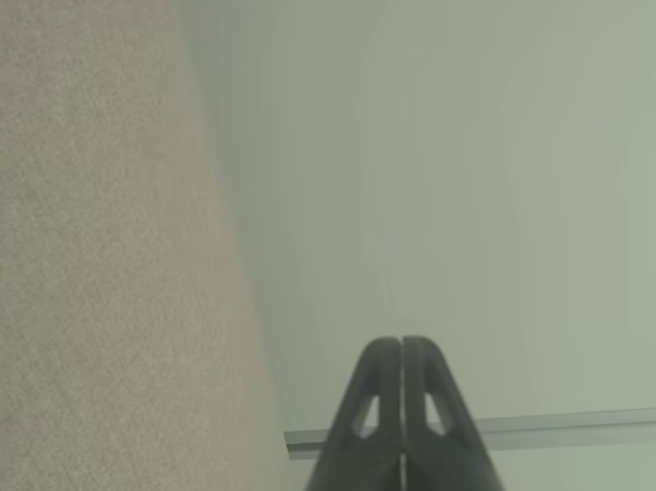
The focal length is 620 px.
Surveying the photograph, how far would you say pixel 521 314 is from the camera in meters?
0.680

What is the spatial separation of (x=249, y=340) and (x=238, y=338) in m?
0.026

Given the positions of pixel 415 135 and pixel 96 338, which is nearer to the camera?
pixel 96 338

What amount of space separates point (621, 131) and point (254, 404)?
0.425 m

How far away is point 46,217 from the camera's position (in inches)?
9.27

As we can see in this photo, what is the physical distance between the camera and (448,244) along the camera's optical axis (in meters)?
0.650

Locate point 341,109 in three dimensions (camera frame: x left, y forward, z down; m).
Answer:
(-0.014, 0.615, -0.132)

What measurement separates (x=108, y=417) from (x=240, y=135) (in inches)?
16.40

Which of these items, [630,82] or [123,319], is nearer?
[123,319]

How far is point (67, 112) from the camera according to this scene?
0.253 metres

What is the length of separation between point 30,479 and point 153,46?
21.8 cm

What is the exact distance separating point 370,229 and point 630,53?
0.302 meters

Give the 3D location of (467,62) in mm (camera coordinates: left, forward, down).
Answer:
(-129, 575, -170)

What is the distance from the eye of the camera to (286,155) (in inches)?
25.26

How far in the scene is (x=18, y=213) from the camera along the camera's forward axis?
221 mm

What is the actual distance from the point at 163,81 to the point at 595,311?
53.0cm

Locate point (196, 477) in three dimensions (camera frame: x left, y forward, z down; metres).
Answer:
(0.070, 0.342, 0.125)

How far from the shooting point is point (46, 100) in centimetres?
24.1

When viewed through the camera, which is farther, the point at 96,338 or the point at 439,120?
the point at 439,120

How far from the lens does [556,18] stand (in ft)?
1.802

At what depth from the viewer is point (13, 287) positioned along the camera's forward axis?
21.7 cm
